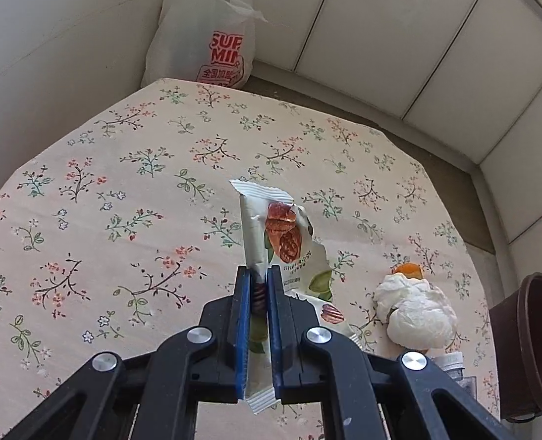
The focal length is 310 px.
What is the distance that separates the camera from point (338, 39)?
0.78m

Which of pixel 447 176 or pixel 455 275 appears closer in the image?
pixel 455 275

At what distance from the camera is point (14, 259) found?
19.6 centimetres

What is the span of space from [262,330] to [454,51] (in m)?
0.99

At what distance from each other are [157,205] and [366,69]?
82.5cm

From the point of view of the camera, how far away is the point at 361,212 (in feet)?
1.18

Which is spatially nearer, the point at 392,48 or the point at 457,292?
the point at 457,292

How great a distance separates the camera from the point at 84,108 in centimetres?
51.3

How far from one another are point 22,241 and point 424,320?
1.213ft

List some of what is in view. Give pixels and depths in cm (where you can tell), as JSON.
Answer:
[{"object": "white plastic bag", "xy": [205, 23], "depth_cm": 59.9}, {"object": "white snack wrapper", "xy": [281, 231], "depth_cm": 13.5}, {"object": "crumpled white tissue", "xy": [418, 313], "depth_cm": 24.7}, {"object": "bin", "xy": [538, 344]}, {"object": "floral table", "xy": [91, 220], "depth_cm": 24.6}]

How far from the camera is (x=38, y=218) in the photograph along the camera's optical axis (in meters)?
0.23

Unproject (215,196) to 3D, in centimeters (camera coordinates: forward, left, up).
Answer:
(30.7, 5.6, 2.3)

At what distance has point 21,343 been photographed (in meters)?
0.16

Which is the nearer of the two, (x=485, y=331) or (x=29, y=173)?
(x=29, y=173)

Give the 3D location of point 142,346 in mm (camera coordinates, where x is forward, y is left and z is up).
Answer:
(204, 96, -98)

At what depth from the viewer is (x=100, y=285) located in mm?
218

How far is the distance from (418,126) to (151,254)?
3.316ft

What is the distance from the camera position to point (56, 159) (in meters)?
0.27
